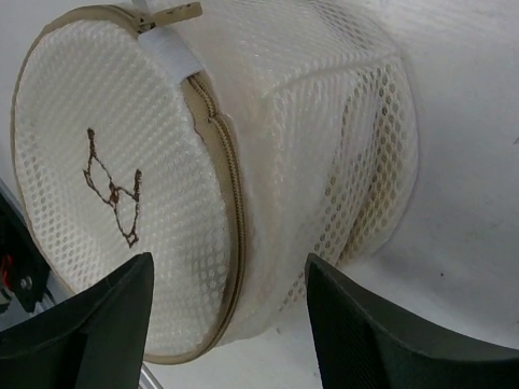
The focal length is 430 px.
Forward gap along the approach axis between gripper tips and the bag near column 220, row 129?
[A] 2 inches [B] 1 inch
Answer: [B] 1 inch
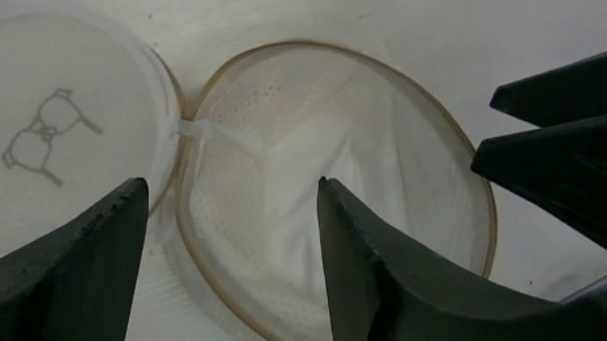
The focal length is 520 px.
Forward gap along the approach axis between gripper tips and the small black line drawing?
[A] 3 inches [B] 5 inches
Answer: [B] 5 inches
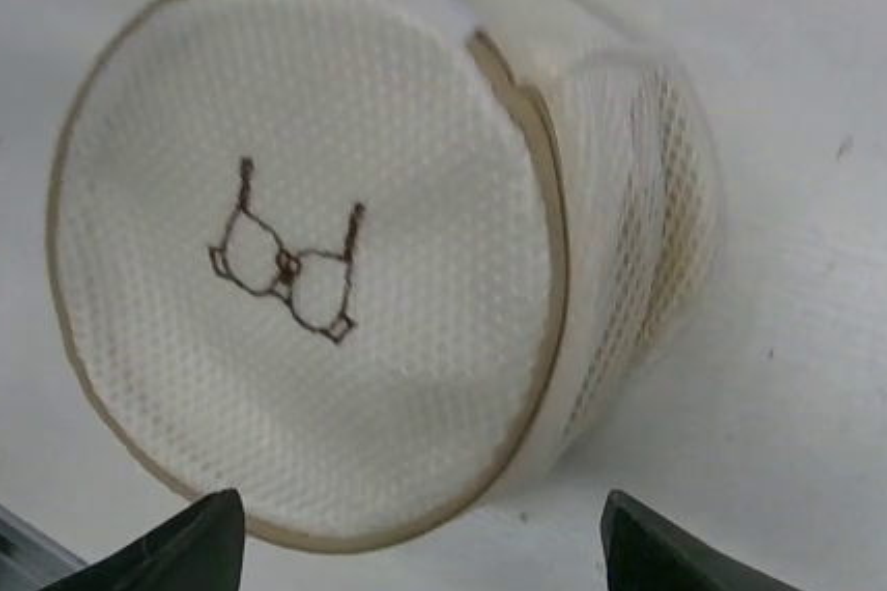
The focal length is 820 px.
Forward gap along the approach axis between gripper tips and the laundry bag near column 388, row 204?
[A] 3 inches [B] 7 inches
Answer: [A] 3 inches
